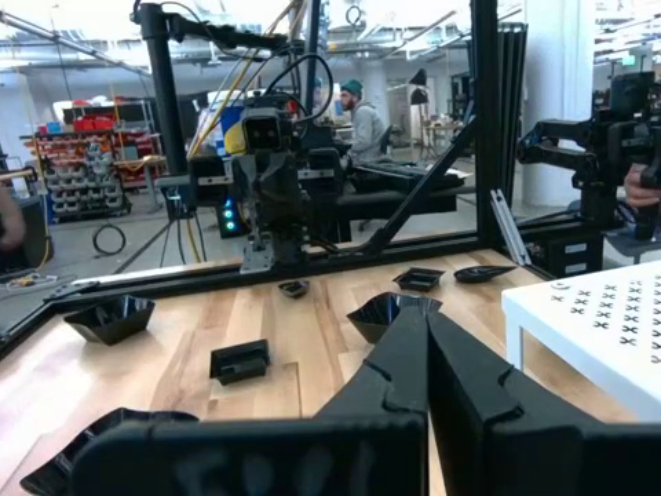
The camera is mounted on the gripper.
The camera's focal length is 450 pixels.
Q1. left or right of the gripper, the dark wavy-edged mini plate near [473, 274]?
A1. right

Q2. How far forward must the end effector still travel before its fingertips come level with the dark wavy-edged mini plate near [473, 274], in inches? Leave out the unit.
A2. 15.3

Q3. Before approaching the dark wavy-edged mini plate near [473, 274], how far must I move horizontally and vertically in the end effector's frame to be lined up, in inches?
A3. 3.4 to the right, then 5.9 down

